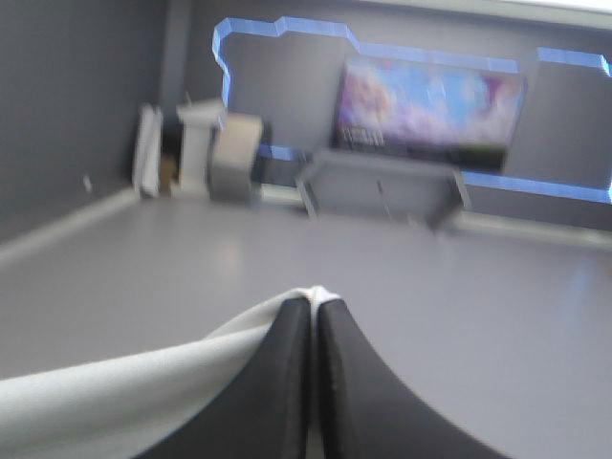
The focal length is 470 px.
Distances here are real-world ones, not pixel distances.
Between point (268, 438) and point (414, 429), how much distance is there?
0.02m

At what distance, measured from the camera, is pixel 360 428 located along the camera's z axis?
6.6cm

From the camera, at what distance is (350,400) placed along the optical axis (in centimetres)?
7.4

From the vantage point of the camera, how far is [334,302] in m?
0.11

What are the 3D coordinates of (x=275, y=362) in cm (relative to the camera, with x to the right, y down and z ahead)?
(-0.5, 2.8, 8.6)

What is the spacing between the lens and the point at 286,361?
0.286ft

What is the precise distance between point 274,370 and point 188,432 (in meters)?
0.02

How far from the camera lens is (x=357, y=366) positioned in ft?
0.28

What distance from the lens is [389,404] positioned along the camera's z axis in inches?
2.88

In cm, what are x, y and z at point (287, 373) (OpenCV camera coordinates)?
(-0.3, 2.9, 8.4)

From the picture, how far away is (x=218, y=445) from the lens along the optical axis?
6.2 cm

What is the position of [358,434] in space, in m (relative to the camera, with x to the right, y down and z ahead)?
(0.007, 0.031, 0.065)

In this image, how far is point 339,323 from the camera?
0.10m

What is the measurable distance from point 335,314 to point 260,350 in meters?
0.02

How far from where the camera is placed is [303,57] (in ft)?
6.79
